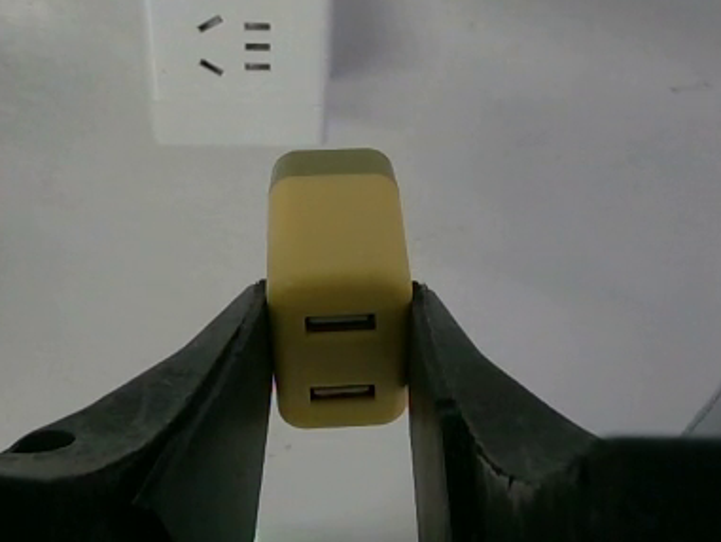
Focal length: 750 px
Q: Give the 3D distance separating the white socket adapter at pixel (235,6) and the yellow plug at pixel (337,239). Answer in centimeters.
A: I get 11.0 centimeters.
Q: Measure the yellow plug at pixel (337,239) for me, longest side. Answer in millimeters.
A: around 53 millimeters
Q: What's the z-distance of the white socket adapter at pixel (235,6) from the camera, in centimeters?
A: Looks like 21.8 centimeters.
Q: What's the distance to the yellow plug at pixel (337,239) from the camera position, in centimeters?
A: Depth: 13.5 centimeters.
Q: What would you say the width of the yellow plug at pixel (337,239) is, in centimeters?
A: Roughly 2.5 centimeters.
